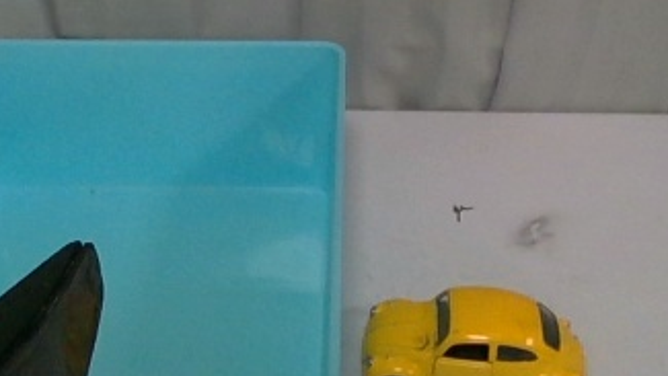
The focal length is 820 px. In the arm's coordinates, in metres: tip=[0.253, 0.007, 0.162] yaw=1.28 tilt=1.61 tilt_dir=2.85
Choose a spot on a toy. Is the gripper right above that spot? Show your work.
Toy: pixel (471, 348)
Where the gripper would land: below the image
Error right in the image ≈ 0.054 m
Error up in the image ≈ 0.187 m
Image right, in the arm's axes = (cos(yaw), sin(yaw)) = (cos(1.28), sin(1.28)) = (0.287, 0.958)
Image up, in the arm's axes = (-sin(yaw), cos(yaw)) = (-0.958, 0.287)
Move = error right × image right + error up × image up = 0.054 × (0.287, 0.958) + 0.187 × (-0.958, 0.287) = (-0.164, 0.105) m
Target = tip + move = (0.253, 0.007) + (-0.164, 0.105) = (0.089, 0.112) m
Length of the move = √((-0.164)² + 0.105²) = 0.195 m
Lined up (within 0.02 m)? 0.195 ≥ 0.02, so no
